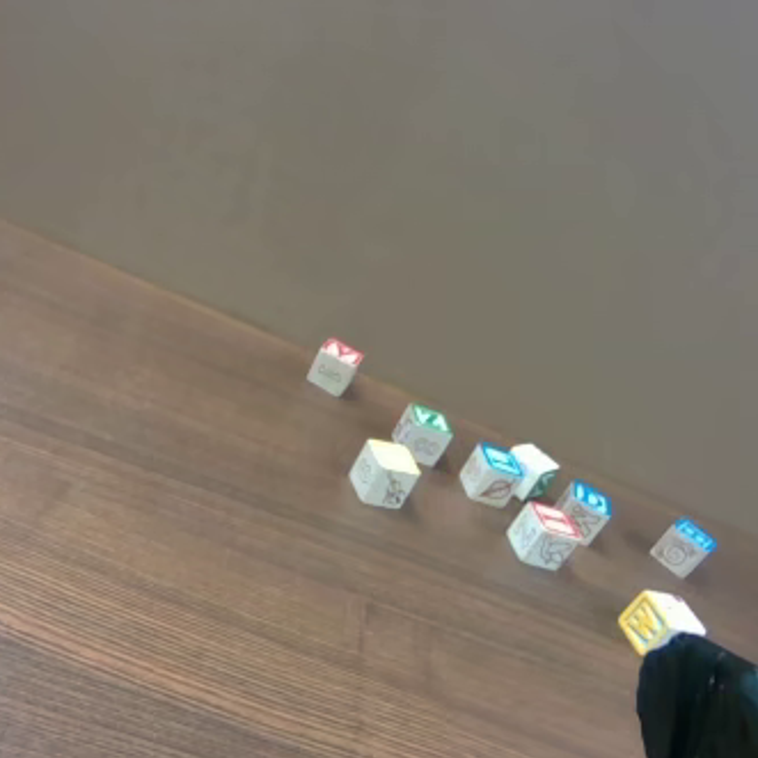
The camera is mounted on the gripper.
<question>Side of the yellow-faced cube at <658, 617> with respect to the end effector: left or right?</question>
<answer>Right.</answer>
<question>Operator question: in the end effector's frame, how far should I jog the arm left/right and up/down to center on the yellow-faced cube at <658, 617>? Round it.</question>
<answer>22 centimetres to the right, then 24 centimetres down.</answer>
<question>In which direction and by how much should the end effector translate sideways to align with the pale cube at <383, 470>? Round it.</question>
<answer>5 centimetres to the right.</answer>
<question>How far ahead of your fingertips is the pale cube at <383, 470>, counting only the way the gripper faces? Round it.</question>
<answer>33 centimetres.</answer>
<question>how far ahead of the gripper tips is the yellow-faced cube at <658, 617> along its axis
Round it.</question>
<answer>28 centimetres.</answer>
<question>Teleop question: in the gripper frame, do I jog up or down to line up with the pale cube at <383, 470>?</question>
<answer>Down.</answer>
